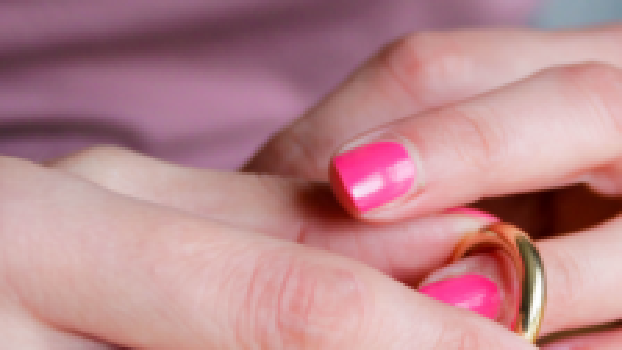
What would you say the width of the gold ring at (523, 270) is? I'd put it at 1.9 centimetres.
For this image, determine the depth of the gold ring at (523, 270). 29.2 centimetres or so.
